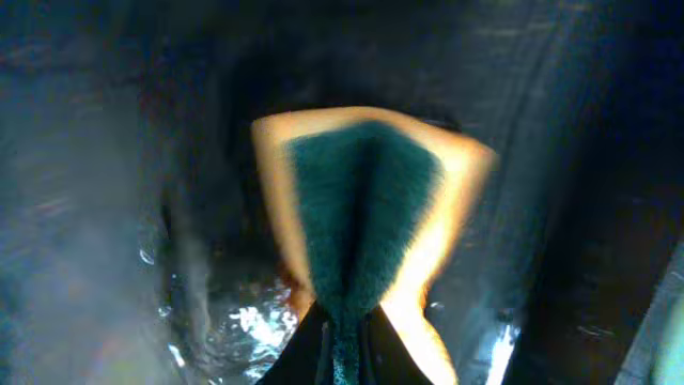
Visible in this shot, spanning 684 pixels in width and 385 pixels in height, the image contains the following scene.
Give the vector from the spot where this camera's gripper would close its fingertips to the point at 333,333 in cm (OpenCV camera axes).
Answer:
(-0.2, -0.2, -1.6)

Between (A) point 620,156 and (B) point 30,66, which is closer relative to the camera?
(B) point 30,66

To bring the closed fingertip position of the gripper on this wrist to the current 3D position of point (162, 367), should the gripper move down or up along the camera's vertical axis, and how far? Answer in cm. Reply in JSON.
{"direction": "down", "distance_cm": 1.9}

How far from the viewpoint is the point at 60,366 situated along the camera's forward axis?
0.324 ft

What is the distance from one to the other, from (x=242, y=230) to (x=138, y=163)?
0.03 m

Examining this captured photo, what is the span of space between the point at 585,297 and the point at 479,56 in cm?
7.9

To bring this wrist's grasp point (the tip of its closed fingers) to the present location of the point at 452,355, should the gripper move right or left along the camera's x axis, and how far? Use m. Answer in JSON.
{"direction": "right", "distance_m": 0.039}

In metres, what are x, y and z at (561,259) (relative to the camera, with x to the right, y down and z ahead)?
(0.070, 0.021, 0.112)

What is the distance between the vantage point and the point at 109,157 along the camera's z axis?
8.5 cm

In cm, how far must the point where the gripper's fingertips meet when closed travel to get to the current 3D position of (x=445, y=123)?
6.1

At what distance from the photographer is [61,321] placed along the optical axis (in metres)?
0.10

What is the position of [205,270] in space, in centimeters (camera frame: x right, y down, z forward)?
(-4.0, 2.2, 9.9)

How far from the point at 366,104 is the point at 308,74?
1.7cm

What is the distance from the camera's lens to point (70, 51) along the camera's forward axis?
0.08 m

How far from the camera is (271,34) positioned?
83mm

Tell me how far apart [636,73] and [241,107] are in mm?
109

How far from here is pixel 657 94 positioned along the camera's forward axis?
9.4 cm

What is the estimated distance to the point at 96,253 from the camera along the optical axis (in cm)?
9.1

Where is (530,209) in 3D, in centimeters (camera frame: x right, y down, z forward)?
(5.9, 0.5, 11.1)

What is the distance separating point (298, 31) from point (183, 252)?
0.216 ft

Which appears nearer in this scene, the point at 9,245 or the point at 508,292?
the point at 9,245

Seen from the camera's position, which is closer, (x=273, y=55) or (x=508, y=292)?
(x=273, y=55)

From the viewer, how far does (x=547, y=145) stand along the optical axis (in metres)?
0.10

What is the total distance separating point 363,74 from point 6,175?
90 millimetres

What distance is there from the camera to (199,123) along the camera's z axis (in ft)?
0.28
